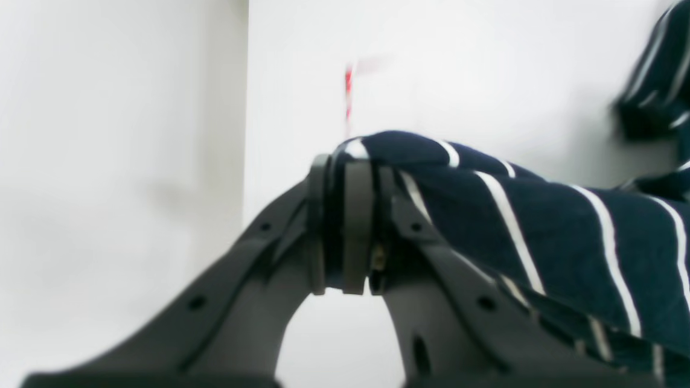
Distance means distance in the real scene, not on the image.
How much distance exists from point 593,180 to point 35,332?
1.901ft

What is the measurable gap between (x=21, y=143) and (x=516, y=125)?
0.514 metres

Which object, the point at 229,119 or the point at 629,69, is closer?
the point at 629,69

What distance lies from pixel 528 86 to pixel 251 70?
1.088ft

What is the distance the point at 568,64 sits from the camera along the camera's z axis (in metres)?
0.294

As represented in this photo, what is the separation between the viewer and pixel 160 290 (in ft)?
1.591

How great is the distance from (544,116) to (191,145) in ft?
1.642

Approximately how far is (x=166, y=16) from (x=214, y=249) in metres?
0.380

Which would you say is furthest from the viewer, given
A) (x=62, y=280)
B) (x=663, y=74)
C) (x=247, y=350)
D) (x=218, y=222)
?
(x=218, y=222)

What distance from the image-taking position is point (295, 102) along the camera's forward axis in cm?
40.5

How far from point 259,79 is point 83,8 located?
0.750 feet

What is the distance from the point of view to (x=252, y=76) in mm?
436

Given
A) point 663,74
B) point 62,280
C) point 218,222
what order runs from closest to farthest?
1. point 663,74
2. point 62,280
3. point 218,222

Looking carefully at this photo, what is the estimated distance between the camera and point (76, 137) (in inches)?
15.76

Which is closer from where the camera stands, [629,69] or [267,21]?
[629,69]

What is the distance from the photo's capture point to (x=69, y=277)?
0.388 m

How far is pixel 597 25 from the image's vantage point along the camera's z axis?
288 millimetres

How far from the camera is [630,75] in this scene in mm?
273

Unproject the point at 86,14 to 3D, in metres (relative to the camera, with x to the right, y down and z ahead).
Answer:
(-0.323, -0.224, 0.405)

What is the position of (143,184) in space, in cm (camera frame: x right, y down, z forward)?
(-29.3, -1.4, 47.7)

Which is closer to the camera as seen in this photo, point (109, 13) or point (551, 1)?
point (551, 1)

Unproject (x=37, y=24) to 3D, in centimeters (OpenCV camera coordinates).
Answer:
(-34.4, -19.0, 36.1)

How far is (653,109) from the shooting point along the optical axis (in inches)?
10.18
